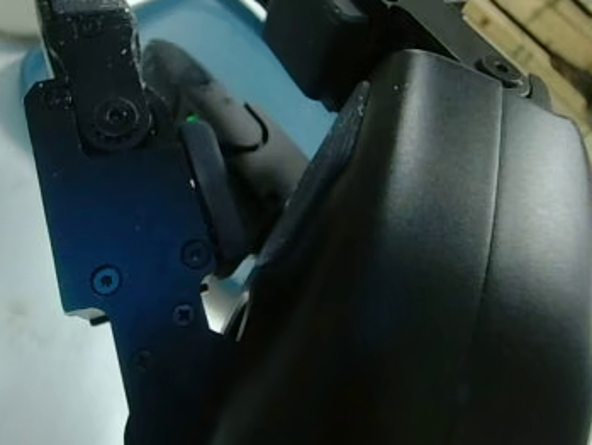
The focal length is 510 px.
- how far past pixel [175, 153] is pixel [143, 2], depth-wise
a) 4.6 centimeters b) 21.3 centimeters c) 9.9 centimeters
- b
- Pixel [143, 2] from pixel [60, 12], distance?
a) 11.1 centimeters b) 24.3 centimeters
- b
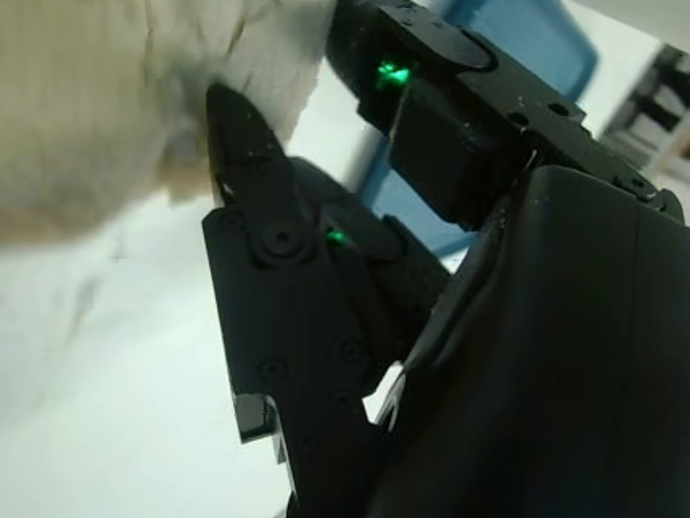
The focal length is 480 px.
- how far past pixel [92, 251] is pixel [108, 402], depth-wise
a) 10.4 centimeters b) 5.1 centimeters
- b
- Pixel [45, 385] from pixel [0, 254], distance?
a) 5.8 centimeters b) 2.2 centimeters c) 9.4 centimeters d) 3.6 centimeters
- a
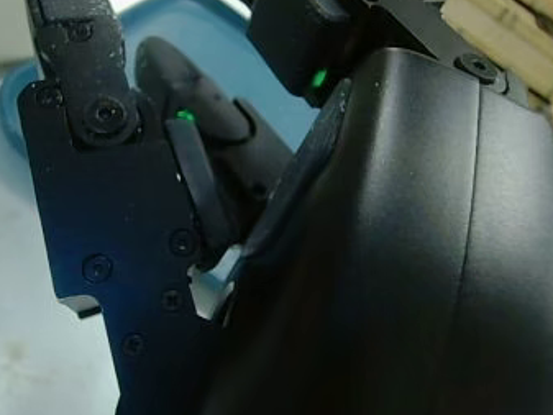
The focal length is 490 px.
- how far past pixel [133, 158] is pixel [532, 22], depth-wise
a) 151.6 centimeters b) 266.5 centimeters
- b
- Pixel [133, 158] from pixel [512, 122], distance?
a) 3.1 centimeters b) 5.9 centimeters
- b
